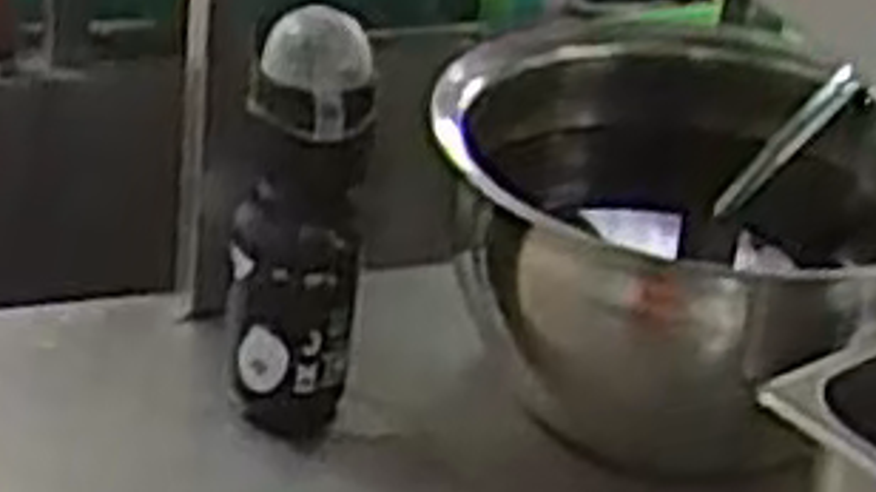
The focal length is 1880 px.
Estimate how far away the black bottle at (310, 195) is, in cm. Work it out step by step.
Opposite edges: (318, 2), (277, 437)
Actual size ≈ 23.4 cm
Apparent size = √((318 − 277)² + (437 − 2)²) = 437 px
Depth = focal length × actual size / apparent size = 1880 × 23.4 / 437 = 100.7 cm
